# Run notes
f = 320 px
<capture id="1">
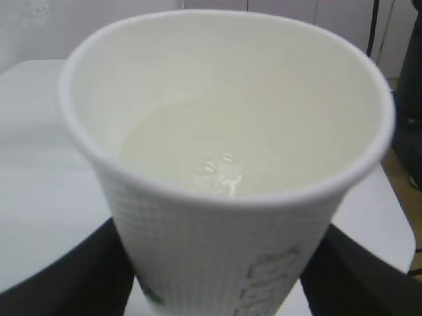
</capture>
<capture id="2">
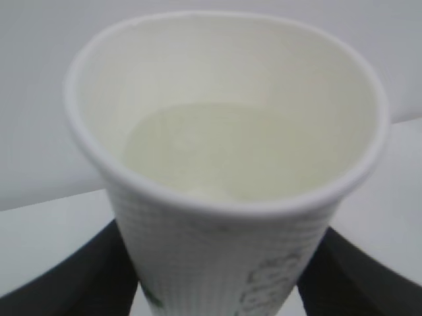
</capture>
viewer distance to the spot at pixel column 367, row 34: 41.0 cm
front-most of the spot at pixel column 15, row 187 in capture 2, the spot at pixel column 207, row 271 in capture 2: the spot at pixel column 207, row 271 in capture 2
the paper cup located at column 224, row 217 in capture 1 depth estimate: 5.5 cm
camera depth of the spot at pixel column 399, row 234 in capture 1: 27.1 cm
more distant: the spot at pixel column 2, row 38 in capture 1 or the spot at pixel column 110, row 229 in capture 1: the spot at pixel column 2, row 38 in capture 1
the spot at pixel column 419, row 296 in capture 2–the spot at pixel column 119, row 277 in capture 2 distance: 7.5 cm
